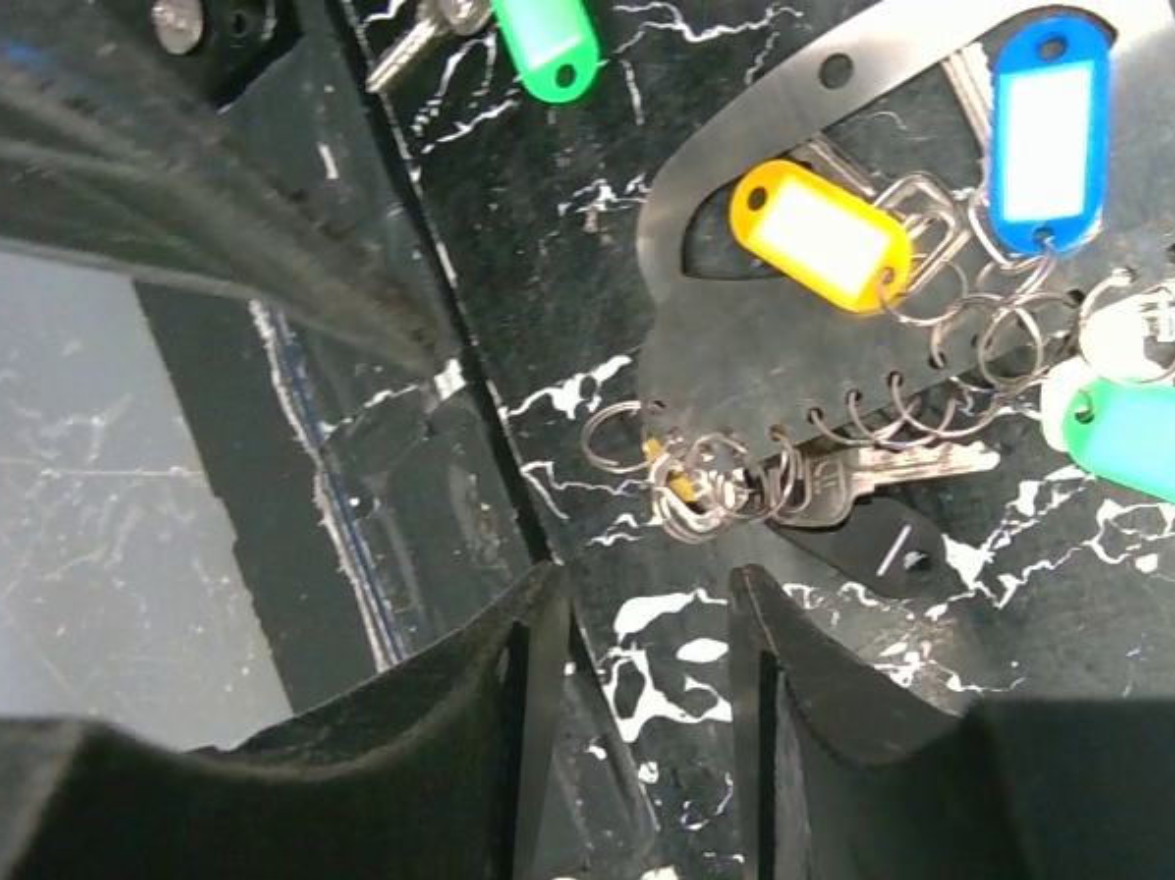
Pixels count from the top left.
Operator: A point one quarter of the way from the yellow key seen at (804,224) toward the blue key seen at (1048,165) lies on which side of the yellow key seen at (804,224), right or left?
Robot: Right.
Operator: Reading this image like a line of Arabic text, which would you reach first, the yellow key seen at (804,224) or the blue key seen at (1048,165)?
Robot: The blue key.
